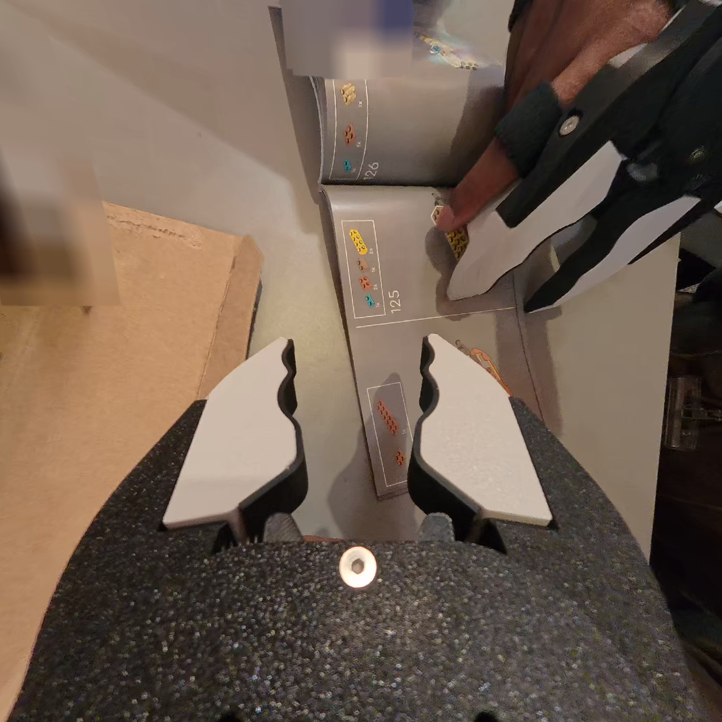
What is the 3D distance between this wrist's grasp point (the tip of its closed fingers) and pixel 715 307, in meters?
0.38

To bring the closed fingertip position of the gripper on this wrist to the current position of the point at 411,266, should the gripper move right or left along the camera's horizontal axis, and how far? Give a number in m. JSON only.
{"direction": "right", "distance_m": 0.032}

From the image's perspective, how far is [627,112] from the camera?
10.2cm

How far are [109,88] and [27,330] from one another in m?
0.14

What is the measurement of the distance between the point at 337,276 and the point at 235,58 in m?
0.15

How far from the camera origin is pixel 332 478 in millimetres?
161

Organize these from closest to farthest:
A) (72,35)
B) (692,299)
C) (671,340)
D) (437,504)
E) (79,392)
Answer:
(437,504) → (79,392) → (72,35) → (671,340) → (692,299)

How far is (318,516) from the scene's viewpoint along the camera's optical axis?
0.509 ft

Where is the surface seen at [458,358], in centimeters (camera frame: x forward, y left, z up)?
(10.9, -3.5, 0.1)

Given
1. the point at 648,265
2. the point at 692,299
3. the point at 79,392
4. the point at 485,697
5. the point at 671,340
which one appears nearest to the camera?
the point at 485,697

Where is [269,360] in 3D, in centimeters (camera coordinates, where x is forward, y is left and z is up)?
(10.8, 3.3, 0.0)

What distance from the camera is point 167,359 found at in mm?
148

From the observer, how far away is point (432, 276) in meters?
0.19

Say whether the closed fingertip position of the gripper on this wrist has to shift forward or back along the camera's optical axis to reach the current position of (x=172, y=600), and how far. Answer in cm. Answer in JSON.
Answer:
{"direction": "back", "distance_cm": 9.8}

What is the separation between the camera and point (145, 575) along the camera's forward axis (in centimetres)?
5.2

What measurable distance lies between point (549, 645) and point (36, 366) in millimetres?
196

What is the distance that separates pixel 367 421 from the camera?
0.557 ft

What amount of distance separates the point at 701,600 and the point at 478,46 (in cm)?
52.9

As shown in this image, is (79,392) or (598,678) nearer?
(598,678)

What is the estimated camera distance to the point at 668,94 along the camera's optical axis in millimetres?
99

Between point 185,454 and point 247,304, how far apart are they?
0.09m

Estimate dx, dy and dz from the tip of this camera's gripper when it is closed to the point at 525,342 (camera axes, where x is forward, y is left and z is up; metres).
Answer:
(0.067, -0.115, 0.003)

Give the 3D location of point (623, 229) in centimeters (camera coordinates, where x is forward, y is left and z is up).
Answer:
(15.1, -13.1, 6.6)

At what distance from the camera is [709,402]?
0.26 metres

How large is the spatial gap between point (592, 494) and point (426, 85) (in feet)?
0.68

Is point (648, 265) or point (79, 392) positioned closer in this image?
point (79, 392)

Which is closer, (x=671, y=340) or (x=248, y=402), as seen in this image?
(x=248, y=402)
